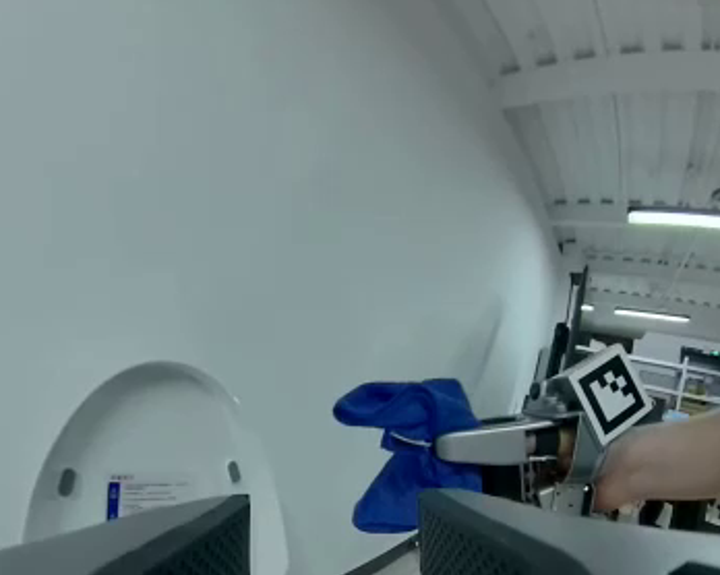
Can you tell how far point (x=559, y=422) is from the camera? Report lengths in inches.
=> 8.6 in
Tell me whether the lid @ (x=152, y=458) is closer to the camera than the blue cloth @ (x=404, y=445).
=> Nope
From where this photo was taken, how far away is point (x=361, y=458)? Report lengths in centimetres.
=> 93.3 cm
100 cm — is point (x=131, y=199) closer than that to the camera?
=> Yep
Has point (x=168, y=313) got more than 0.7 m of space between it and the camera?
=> Nope
